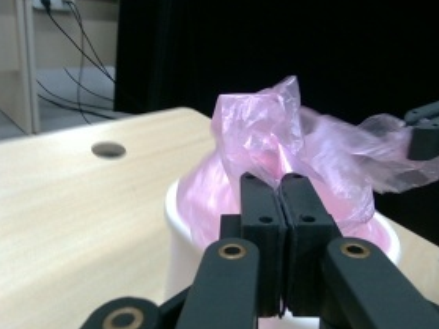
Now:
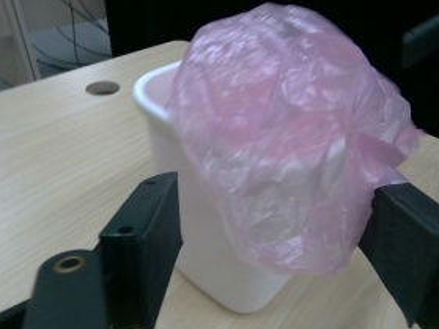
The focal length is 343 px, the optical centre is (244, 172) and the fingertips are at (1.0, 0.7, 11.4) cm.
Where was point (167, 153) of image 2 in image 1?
[184, 264]
